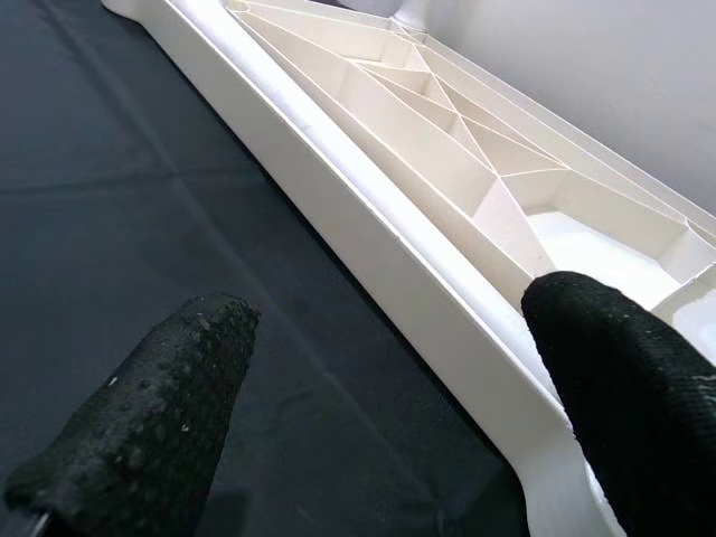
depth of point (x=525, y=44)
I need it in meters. 0.547m
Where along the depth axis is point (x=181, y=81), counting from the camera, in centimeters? 31.4cm
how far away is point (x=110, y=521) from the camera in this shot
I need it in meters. 0.053m
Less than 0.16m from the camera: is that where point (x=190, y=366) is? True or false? True
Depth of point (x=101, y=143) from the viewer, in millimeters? 229mm
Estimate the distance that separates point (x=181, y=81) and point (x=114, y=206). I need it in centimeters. 15.7cm
